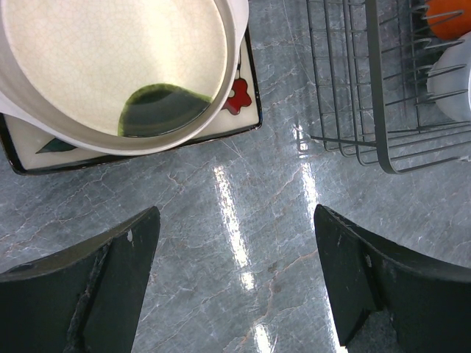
Prompt: Does moving the rack at (377, 49) to where the orange cup at (455, 27) is mean moving it farther from the camera or closer to the camera?
Response: farther

Prompt: To reach the orange cup at (455, 27), which way would the rack at (377, 49) need to slide across the image, right or left?
Response: right

